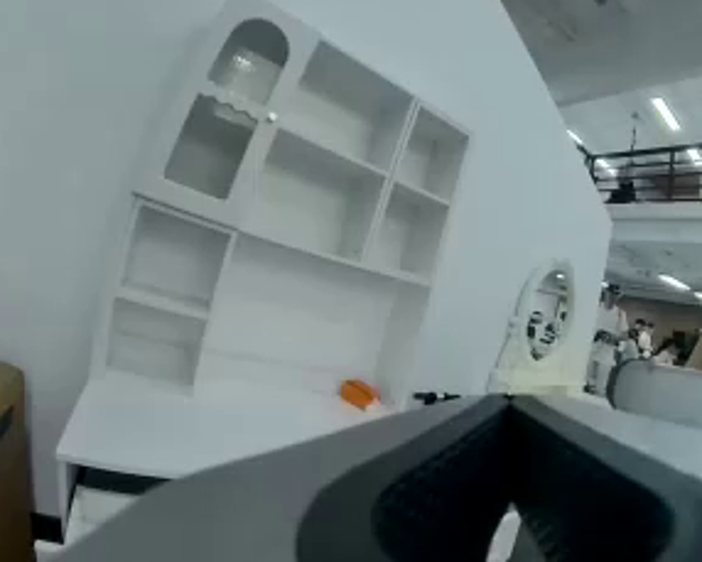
**Let me know the depth of the desk at x=207, y=428. (in feet) Roughly is fine.**
Its depth is about 3 feet.

**Let me know the depth of point x=359, y=8. (in feet) Roughly is fine.**
Its depth is about 4 feet.

**Let me know the depth of point x=366, y=153. (in feet) Roughly is fine.**
Its depth is about 5 feet.

**Let me know the depth of point x=668, y=261. (in feet) Roughly is fine.**
Its depth is about 13 feet.

**Let me know the depth of point x=590, y=239. (in feet) Roughly is fine.**
Its depth is about 7 feet.

**Let me know the depth of point x=386, y=249. (in feet) Roughly is fine.**
Its depth is about 5 feet.

